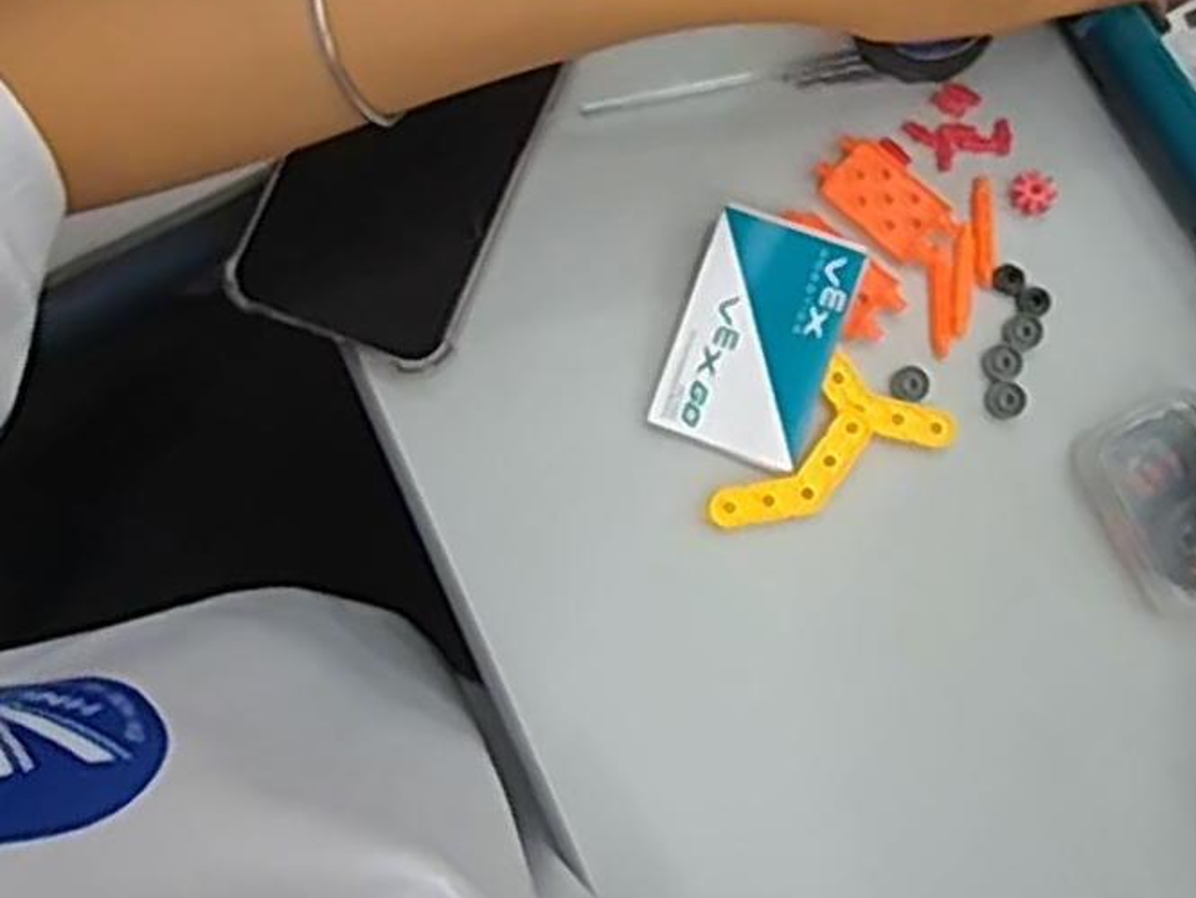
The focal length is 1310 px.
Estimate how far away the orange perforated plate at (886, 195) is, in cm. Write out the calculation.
Endpoints: (838, 151), (949, 250)
Real span ≈ 5.0 cm
Span in pixels = √((949 − 838)² + (250 − 151)²) = 149 px
Depth = focal length × real span / span in pixels = 1310 × 5.0 / 149 = 44.0 cm
